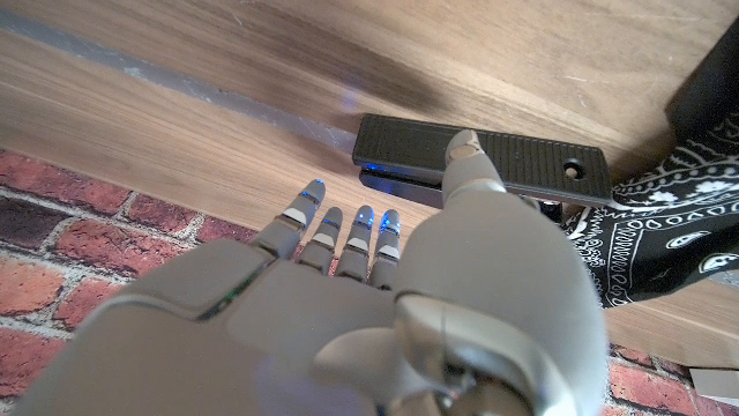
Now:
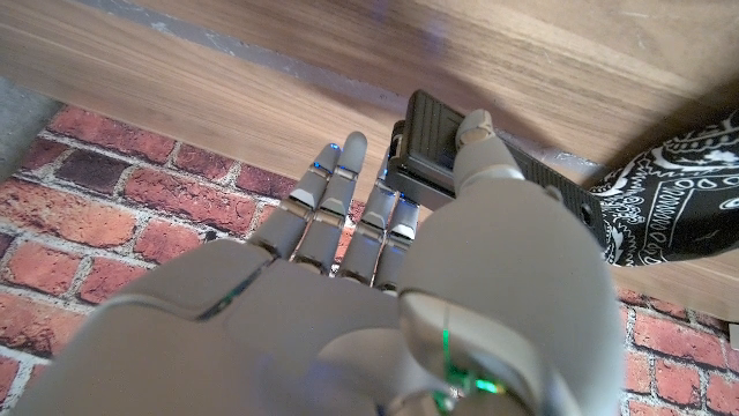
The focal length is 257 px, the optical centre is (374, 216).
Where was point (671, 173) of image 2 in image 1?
[623, 215]
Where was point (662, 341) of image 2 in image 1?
[637, 392]
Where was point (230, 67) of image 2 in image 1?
[205, 114]
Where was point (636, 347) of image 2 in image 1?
[615, 400]
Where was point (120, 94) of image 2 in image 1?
[74, 139]
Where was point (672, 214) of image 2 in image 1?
[628, 255]
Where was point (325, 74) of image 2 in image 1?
[303, 123]
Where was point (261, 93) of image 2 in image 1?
[235, 140]
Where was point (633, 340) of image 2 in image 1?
[611, 393]
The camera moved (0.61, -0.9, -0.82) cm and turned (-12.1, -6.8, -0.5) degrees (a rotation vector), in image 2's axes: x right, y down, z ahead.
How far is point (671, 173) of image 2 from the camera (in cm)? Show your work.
In image 1: (623, 215)
Lens distortion: small
With the camera's turn undone = (623, 215) rotated by (12.1, 6.8, 0.5) degrees = (698, 158)
Parallax in x = 698 - 671 = 27 px
Pixels from centre = 698 - 374 = 324 px
Depth = (focal length × move right - pixels from centre × move ahead) / parallax = (257 × 0.61 - 324 × (-0.82)) / 27 = (156.77 - (-265.68)) / 27 = 422.45 / 27 = 15.6 cm
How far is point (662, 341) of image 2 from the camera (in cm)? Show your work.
In image 1: (637, 392)
Lens distortion: small, but non-square pixels can throw off triangulation
Estimated depth ≈ 46.4 cm
